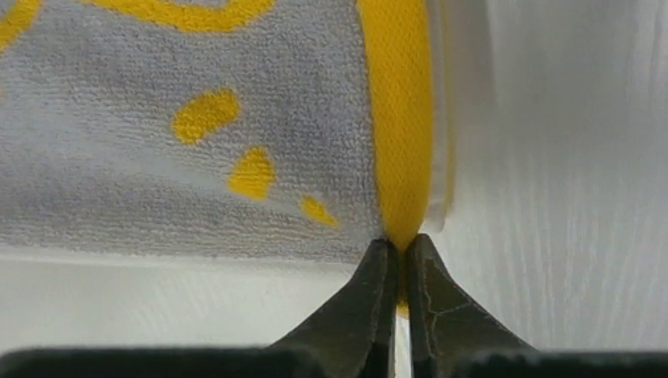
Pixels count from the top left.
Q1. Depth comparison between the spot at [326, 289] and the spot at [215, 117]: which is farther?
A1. spot at [326, 289]

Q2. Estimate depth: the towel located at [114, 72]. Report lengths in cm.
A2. 17.3

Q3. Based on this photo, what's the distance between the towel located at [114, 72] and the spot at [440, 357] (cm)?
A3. 13.8

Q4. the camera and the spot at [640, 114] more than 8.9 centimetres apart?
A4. Yes

